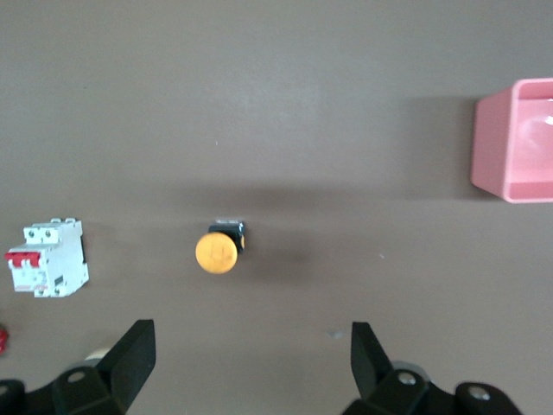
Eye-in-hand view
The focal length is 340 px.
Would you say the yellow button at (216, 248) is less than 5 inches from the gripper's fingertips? no
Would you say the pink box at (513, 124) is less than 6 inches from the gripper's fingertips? no
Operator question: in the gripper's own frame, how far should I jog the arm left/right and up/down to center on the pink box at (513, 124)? right: 8.7 inches and up: 4.7 inches
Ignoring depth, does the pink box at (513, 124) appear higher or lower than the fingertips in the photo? higher
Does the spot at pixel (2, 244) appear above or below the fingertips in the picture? above
